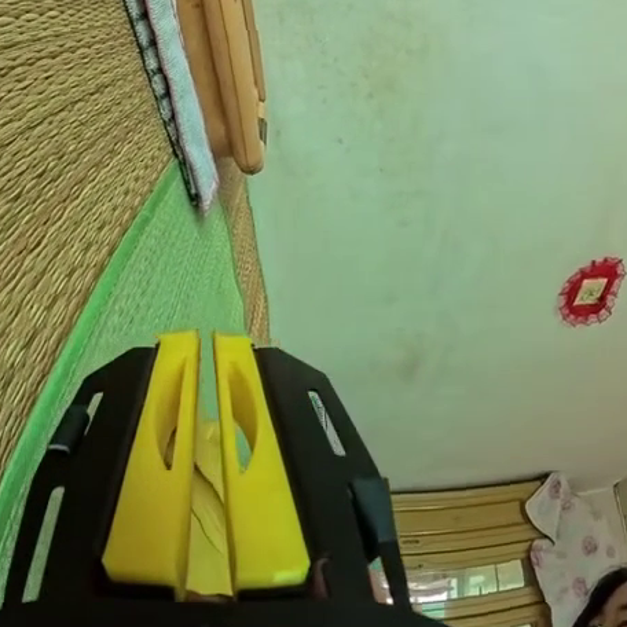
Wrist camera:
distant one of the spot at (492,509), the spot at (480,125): The spot at (492,509)
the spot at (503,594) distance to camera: 72.2 inches
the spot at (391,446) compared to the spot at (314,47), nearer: The spot at (314,47)
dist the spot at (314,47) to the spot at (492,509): 101.5 inches
